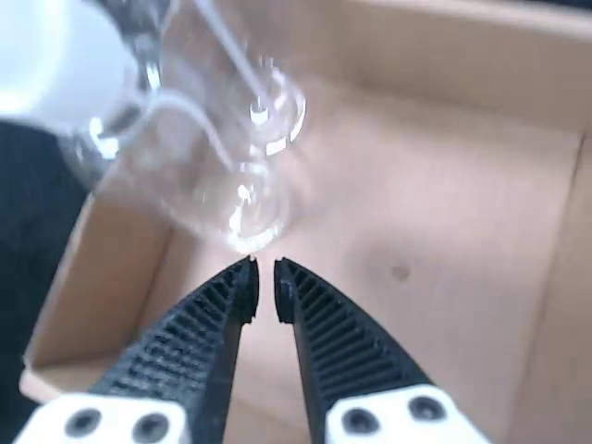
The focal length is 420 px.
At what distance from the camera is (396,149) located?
0.524 feet

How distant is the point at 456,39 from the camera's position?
0.123 metres

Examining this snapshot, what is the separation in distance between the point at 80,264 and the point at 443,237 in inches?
4.85

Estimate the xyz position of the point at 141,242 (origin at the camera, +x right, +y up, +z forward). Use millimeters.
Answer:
(-60, -8, 154)

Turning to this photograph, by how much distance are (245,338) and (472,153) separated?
0.359ft

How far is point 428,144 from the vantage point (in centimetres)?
15.8

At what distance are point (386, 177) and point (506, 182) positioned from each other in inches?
1.68

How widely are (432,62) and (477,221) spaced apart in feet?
0.189

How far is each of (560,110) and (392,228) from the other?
69mm

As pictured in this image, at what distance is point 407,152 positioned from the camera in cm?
15.9

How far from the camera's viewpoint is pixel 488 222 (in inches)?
5.92

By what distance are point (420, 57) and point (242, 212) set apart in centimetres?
8.5

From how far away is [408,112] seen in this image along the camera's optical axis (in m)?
0.161

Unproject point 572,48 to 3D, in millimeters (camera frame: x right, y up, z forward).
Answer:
(74, 48, 115)

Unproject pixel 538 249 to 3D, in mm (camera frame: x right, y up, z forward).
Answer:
(82, -9, 146)

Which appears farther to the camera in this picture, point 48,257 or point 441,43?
point 48,257

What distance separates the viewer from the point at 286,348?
15.5 cm

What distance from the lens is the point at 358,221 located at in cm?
15.8

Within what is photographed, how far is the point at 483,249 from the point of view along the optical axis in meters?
0.149
